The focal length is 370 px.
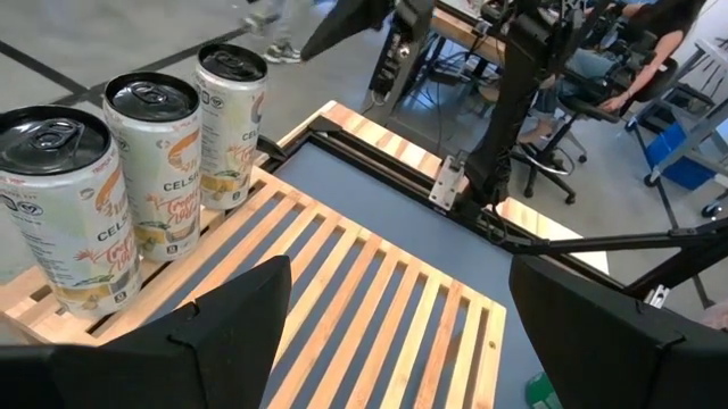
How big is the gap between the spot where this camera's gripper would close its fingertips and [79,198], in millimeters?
195

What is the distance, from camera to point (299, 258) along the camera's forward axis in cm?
38.5

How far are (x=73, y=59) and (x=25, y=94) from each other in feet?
1.12

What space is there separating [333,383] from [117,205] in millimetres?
213

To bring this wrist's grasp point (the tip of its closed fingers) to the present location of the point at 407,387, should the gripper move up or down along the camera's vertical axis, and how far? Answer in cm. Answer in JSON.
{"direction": "down", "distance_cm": 14.4}

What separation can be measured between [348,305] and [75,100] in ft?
5.72

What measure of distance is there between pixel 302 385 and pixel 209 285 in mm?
120

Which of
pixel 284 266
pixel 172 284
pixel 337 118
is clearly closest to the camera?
pixel 284 266

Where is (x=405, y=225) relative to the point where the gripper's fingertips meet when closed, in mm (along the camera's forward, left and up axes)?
(631, -66, -16)

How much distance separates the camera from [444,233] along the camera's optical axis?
2.504 feet

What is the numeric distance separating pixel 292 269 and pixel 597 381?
12.84 inches

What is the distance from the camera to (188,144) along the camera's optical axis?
250 millimetres

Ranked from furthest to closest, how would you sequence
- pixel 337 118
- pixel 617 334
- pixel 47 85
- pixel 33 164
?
1. pixel 47 85
2. pixel 337 118
3. pixel 33 164
4. pixel 617 334

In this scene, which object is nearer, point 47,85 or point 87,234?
point 87,234

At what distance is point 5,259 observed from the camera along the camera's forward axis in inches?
42.01

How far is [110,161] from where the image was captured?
0.21 meters

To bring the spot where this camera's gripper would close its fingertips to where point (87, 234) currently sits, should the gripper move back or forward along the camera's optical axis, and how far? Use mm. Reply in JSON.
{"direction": "forward", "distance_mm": 111}

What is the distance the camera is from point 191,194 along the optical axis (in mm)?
286

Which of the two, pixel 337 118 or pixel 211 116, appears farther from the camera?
pixel 337 118

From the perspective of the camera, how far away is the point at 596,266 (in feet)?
2.65

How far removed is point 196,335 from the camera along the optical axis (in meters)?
0.06

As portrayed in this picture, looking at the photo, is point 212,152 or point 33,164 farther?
point 212,152

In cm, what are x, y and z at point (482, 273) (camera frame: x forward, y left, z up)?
(71.9, -22.5, -12.8)

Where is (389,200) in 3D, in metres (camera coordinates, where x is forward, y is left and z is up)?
(0.779, -0.046, 0.016)

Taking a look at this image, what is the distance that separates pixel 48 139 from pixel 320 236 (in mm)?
260

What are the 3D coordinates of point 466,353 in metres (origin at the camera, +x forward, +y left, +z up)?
(0.372, -0.101, -0.148)

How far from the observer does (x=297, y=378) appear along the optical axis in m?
0.30
